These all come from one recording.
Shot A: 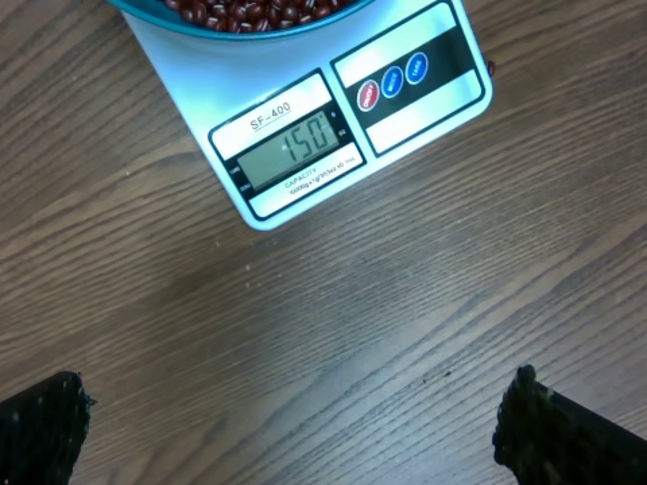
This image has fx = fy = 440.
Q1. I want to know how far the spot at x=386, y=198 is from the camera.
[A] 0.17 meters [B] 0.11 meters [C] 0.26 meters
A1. [C]

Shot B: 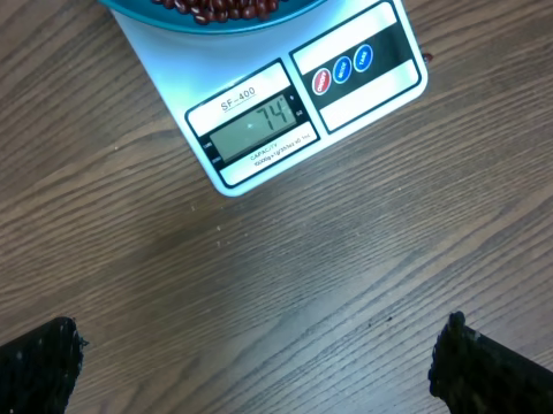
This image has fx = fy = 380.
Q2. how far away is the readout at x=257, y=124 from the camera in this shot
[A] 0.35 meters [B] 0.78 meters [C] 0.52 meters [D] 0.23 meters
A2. [D]

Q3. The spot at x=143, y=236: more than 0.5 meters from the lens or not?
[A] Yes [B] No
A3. [B]

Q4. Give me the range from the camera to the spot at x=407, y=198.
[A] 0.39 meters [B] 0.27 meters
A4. [B]

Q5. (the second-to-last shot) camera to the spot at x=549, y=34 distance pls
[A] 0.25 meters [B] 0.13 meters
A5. [A]

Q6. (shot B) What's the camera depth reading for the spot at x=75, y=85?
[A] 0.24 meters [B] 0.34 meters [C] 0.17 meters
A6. [A]

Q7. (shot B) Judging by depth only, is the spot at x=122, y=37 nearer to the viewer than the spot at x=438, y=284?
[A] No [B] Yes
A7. [B]

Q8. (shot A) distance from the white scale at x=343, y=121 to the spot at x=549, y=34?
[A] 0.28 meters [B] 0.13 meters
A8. [B]

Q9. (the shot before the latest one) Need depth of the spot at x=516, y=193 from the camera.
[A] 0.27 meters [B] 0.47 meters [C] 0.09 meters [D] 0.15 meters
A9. [A]

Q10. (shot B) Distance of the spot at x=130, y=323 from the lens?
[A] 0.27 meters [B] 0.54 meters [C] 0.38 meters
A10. [A]

